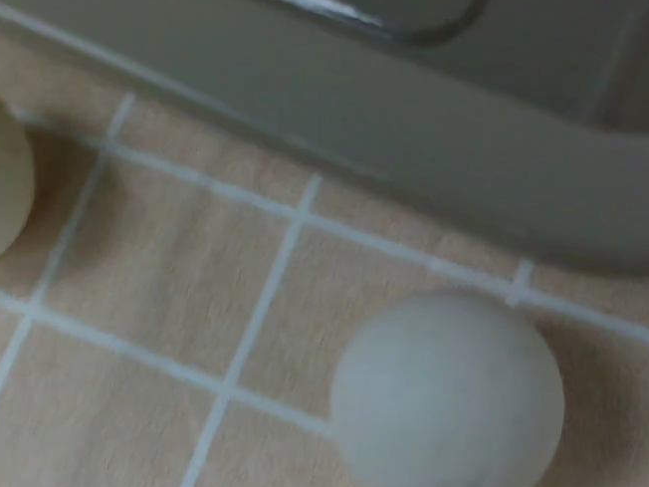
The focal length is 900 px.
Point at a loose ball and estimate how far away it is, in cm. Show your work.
Location: (446, 401)
Edge pixels: (341, 354), (554, 456)
Apparent size = √((554 - 341)² + (456 - 354)²) = 236 px
Real size ≈ 3.9 cm
Distance from the camera = focal length · real size / apparent size = 900 · 3.9 / 236 = 14.9 cm
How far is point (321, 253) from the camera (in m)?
0.19
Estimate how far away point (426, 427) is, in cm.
14.3
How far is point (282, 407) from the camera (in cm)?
18.4
